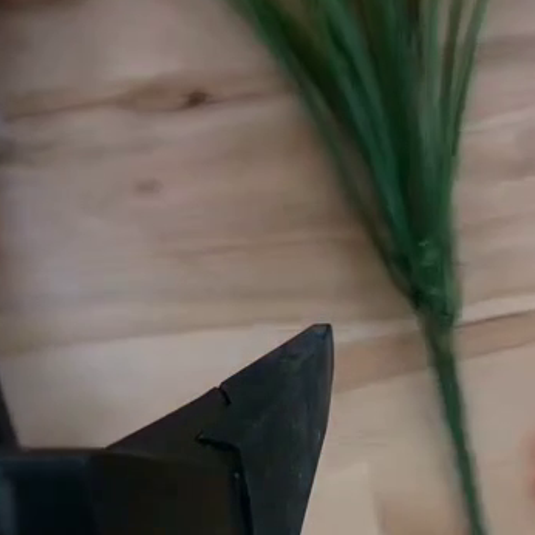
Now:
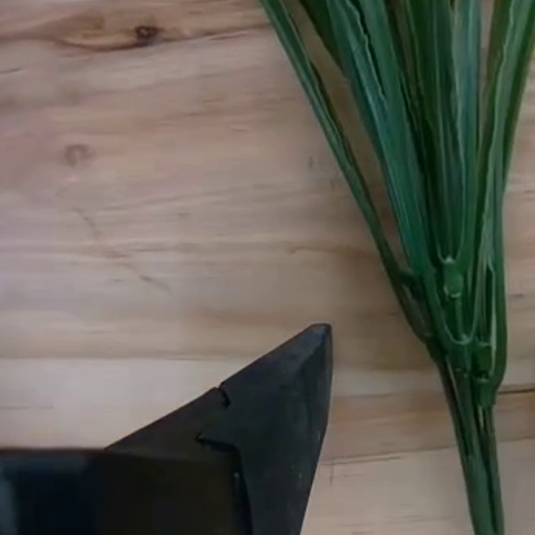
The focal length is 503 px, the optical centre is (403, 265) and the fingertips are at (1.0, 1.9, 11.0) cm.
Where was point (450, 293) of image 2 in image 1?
[425, 263]
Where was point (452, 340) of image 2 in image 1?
[423, 293]
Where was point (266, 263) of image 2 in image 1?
[291, 253]
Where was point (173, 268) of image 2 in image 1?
[222, 262]
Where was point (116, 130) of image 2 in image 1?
[179, 169]
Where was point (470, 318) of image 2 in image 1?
[439, 278]
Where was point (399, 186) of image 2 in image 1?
[391, 200]
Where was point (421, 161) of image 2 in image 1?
[401, 182]
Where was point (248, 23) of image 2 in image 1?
[270, 88]
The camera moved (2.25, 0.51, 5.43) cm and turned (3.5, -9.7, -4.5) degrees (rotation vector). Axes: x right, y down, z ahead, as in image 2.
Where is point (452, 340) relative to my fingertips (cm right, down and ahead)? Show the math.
In image 1: (423, 293)
Lens distortion: small
With the camera's turn undone = (423, 293) rotated by (-3.5, 9.7, 4.5) degrees = (506, 330)
Disparity in x = 506 - 452 = 54 px
Pixels from centre = 506 - 403 = 103 px
Depth = (focal length × move right - pixels from centre × move ahead) / disparity = (503 × 2.25 - 103 × 5.43) / 54 = (1131.75 - 559.29) / 54 = 572.46 / 54 = 10.6 cm
Right of the camera = (x - centre x) × depth / focal length = (452 - 403) × 10.6 / 503 = 1.0 cm
Down from the camera = (y - centre y) × depth / focal length = (340 - 265) × 10.6 / 503 = 1.6 cm
Offset = (right, down, depth) - fingertips = (1.0, 1.6, 10.6) - (1.0, 1.9, 11.0) = (0.0, -0.3, -0.4) cm
Would the fingertips close on that exact spot? yes
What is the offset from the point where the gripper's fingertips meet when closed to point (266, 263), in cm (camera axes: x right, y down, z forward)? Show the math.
In image 1: (291, 253)
Lens distortion: small
With the camera's turn undone = (291, 253) rotated by (-3.5, 9.7, 4.5) degrees = (378, 278)
Disparity in x = 378 - 266 = 112 px
Pixels from centre = 378 - 403 = -25 px
Depth = (focal length × move right - pixels from centre × move ahead) / disparity = (503 × 2.25 - (-25) × 5.43) / 112 = (1131.75 - (-135.75)) / 112 = 1267.5 / 112 = 11.3 cm
Right of the camera = (x - centre x) × depth / focal length = (266 - 403) × 11.3 / 503 = -3.1 cm
Down from the camera = (y - centre y) × depth / focal length = (263 - 265) × 11.3 / 503 = 0.0 cm
Offset = (right, down, depth) - fingertips = (-3.1, 0.0, 11.3) - (1.0, 1.9, 11.0) = (-4.1, -1.9, 0.3) cm
Would the fingertips close on that exact spot? maybe
